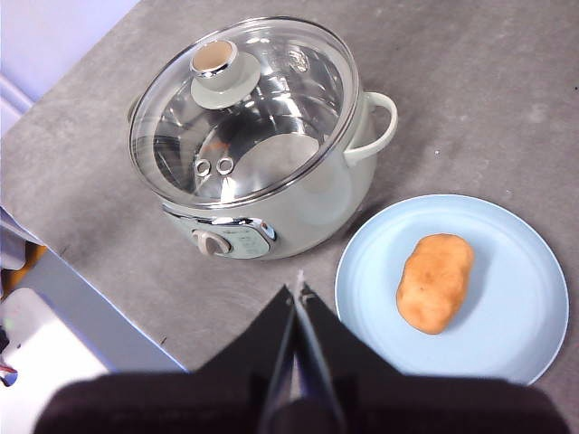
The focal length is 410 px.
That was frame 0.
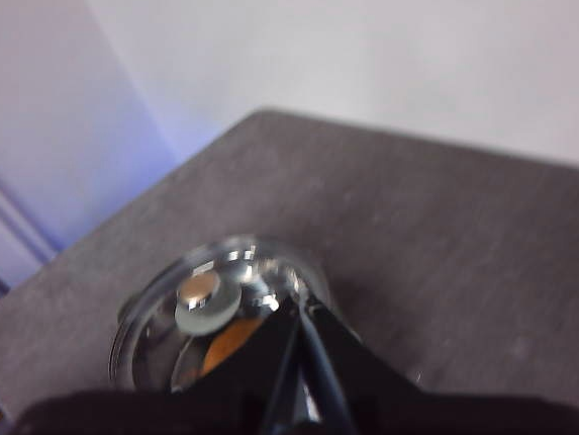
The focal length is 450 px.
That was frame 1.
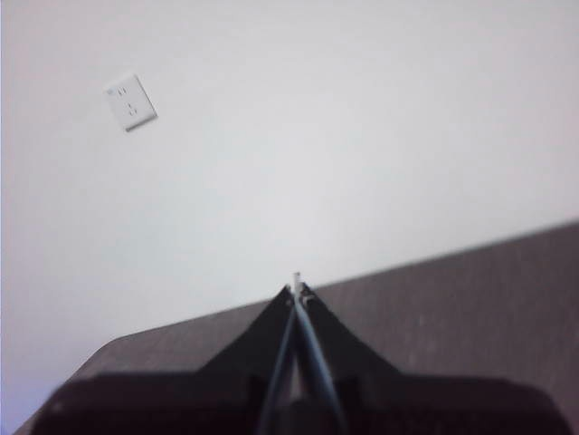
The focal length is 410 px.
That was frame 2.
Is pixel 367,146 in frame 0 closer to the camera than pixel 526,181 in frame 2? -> yes
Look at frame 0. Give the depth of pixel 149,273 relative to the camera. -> ~50.8 cm
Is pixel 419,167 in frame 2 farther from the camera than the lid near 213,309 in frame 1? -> yes
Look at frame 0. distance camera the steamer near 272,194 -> ~34.8 cm
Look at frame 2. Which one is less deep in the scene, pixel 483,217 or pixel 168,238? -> pixel 483,217
